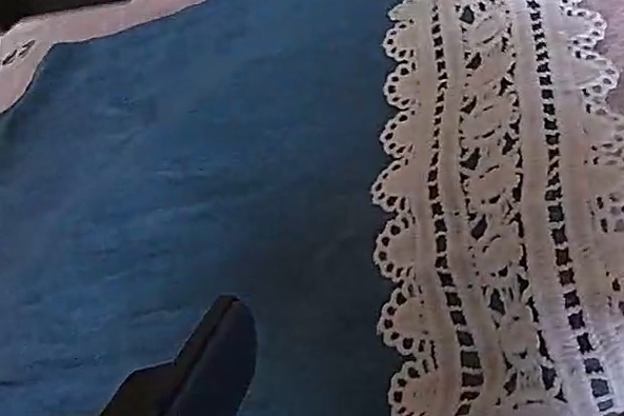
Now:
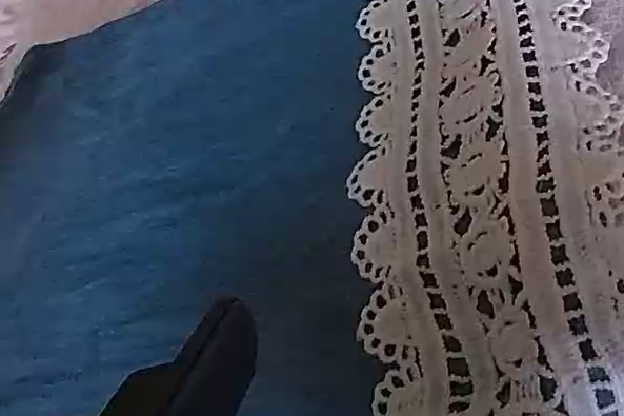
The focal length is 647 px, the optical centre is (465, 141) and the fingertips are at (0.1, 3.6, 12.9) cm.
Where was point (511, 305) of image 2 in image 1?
[519, 302]
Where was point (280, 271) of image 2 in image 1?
[305, 267]
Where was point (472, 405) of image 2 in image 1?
[482, 394]
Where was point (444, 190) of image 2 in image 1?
[462, 198]
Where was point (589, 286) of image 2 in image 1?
[588, 285]
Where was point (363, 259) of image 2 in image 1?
[385, 260]
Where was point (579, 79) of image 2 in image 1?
[590, 102]
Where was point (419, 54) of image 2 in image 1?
[442, 74]
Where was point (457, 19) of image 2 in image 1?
[479, 43]
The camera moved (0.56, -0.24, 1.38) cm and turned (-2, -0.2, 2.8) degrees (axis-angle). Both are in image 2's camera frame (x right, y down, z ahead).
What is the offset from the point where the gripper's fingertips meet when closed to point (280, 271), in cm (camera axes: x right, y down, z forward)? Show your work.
Match in image 1: (305, 267)
Lens distortion: small
With the camera's turn undone = (305, 267) rotated by (2, 0.2, -2.8) degrees = (314, 251)
Shift in x = 314 - 280 = 34 px
Pixels from centre = 314 - 465 = -151 px
Depth = (focal length · move right - pixels from centre · move ahead) / shift = (647 · 0.56 - (-151) · 1.38) / 34 = (362.32 - (-208.38)) / 34 = 570.7 / 34 = 16.8 cm
Right of the camera ≈ -5.0 cm
Down from the camera ≈ 3.5 cm
From the fingertips = (right, down, depth) - fingertips = (-5.0, 3.5, 16.8) - (0.1, 3.6, 12.9) = (-5.1, -0.1, 3.9) cm
Is that point where the fingertips would close? no
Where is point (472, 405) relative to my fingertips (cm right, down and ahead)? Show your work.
Match in image 1: (482, 394)
Lens distortion: large, but it mostly cancels out here
With the camera's turn undone = (482, 394) rotated by (2, 0.2, -2.8) degrees = (496, 367)
Shift in y = 367 - 405 = -38 px
Pixels from centre = 367 - 141 = 226 px
Depth = (focal length · move down - pixels from centre · move ahead) / shift = (647 · (-0.24) - 226 · 1.38) / (-38) = (-155.28 - 311.88) / (-38) = -467.16 / (-38) = 12.3 cm
Right of the camera ≈ 0.2 cm
Down from the camera ≈ 5.4 cm
From the fingertips = (right, down, depth) - fingertips = (0.2, 5.4, 12.3) - (0.1, 3.6, 12.9) = (0.1, 1.8, -0.6) cm
Is that point where the fingertips would close? maybe
